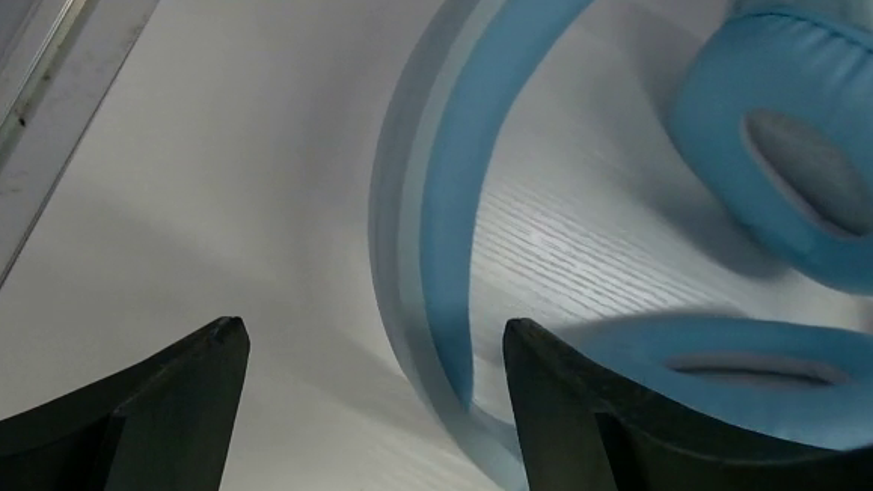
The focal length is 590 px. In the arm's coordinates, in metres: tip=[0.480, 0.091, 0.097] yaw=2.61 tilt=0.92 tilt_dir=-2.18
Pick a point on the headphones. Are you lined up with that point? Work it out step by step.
Headphones: pixel (780, 79)
Spot straight below the gripper: (358, 311)
Error right in the image ~ 0.123 m
Error up in the image ~ 0.071 m
Image right, in the arm's axes = (cos(yaw), sin(yaw)) = (cos(2.61), sin(2.61)) = (-0.862, 0.507)
Image up, in the arm's axes = (-sin(yaw), cos(yaw)) = (-0.507, -0.862)
Move = error right * image right + error up * image up = 0.123 * (-0.862, 0.507) + 0.071 * (-0.507, -0.862) = (-0.142, 0.001) m
Target = tip + move = (0.480, 0.091) + (-0.142, 0.001) = (0.338, 0.092) m
Distance to move = sqrt((-0.142)**2 + 0.001**2) = 0.142 m
Lined up (within 0.02 m)? 0.142 >= 0.02, so no
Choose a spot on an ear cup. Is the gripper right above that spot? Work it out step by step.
Ear cup: pixel (771, 119)
Spot straight below the gripper: (358, 311)
Error right in the image ~ 0.133 m
Error up in the image ~ 0.064 m
Image right, in the arm's axes = (cos(yaw), sin(yaw)) = (cos(2.61), sin(2.61)) = (-0.862, 0.507)
Image up, in the arm's axes = (-sin(yaw), cos(yaw)) = (-0.507, -0.862)
Move = error right * image right + error up * image up = 0.133 * (-0.862, 0.507) + 0.064 * (-0.507, -0.862) = (-0.147, 0.012) m
Target = tip + move = (0.480, 0.091) + (-0.147, 0.012) = (0.333, 0.103) m
Distance to move = sqrt((-0.147)**2 + 0.012**2) = 0.147 m
Lined up (within 0.02 m)? 0.147 >= 0.02, so no
